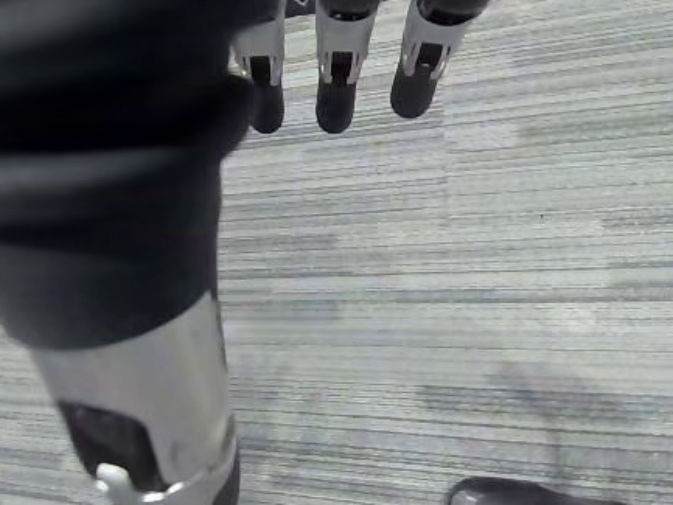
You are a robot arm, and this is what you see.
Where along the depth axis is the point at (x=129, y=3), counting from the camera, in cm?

6.8

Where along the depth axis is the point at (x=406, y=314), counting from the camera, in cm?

66.6

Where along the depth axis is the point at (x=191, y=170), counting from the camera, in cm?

9.2

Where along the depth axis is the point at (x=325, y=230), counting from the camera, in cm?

73.9

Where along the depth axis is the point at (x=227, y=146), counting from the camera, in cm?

9.6

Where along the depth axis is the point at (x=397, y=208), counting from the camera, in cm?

71.9

